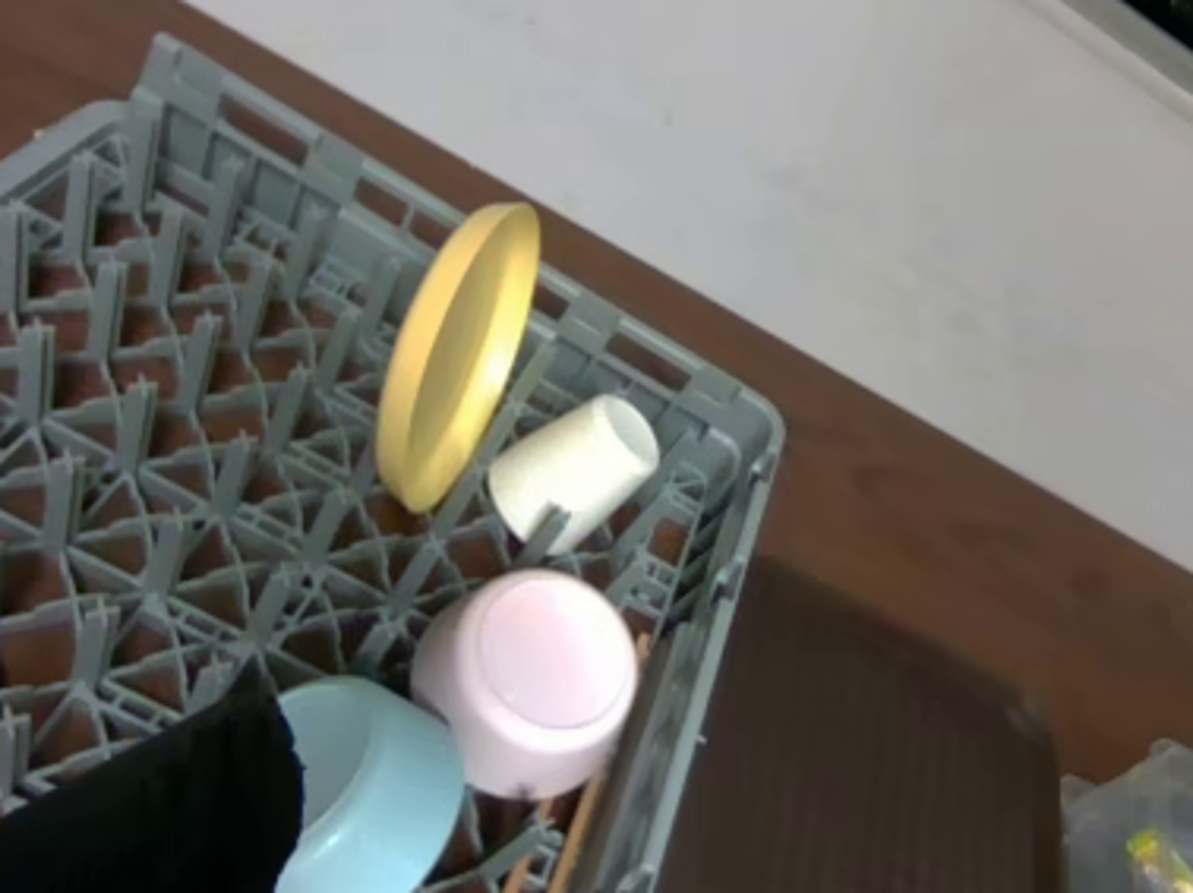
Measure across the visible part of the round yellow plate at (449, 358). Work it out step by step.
True span ≈ 16.8 cm
Edge pixels: (401, 500), (509, 203)
Apparent span = sqrt((509 - 401)^2 + (500 - 203)^2) = 316 px
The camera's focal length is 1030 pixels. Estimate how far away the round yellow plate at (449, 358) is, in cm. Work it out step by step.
Distance = focal length * true span / apparent span = 1030 * 16.8 / 316 = 54.8 cm
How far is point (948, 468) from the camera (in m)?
0.934
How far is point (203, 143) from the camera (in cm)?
66.9
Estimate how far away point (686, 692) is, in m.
0.562
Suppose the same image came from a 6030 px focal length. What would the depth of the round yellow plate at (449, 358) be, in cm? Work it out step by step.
Distance = focal length * true span / apparent span = 6030 * 16.8 / 316 = 320.6 cm
